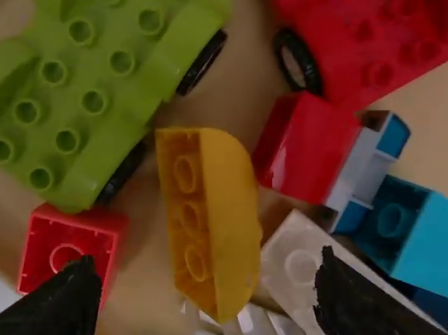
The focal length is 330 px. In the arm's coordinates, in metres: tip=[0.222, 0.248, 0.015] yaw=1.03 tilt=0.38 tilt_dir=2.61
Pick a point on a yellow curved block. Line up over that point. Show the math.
Yellow curved block: at (218, 219)
Going straight down, the gripper lands at: (206, 263)
Error right in the picture ≈ 0.003 m
Error up in the picture ≈ 0.014 m
Picture right, in the arm's axes = (cos(yaw), sin(yaw)) = (cos(1.03), sin(1.03)) = (0.515, 0.857)
Picture up, in the arm's axes = (-sin(yaw), cos(yaw)) = (-0.857, 0.515)
Move = error right · picture right + error up · picture up = 0.003 · (0.515, 0.857) + 0.014 · (-0.857, 0.515) = (-0.010, 0.010) m
New position = tip + move = (0.222, 0.248) + (-0.010, 0.010) = (0.212, 0.258) m
Length of the move = √((-0.010)² + 0.010²) = 0.014 m
Lined up to begin with (within 0.02 m)? 0.014 < 0.02, so yes
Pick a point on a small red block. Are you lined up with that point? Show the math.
Small red block: at (69, 250)
Going straight down, the gripper lands at: (206, 263)
Error right in the picture ≈ -0.051 m
Error up in the picture ≈ -0.003 m
Picture right, in the arm's axes = (cos(yaw), sin(yaw)) = (cos(1.03), sin(1.03)) = (0.515, 0.857)
Picture up, in the arm's axes = (-sin(yaw), cos(yaw)) = (-0.857, 0.515)
Move = error right · picture right + error up · picture up = -0.051 · (0.515, 0.857) + (-0.003) · (-0.857, 0.515) = (-0.024, -0.045) m
New position = tip + move = (0.222, 0.248) + (-0.024, -0.045) = (0.198, 0.203) m
Length of the move = √((-0.024)² + (-0.045)²) = 0.051 m
Lined up (within 0.02 m)? 0.051 ≥ 0.02, so no
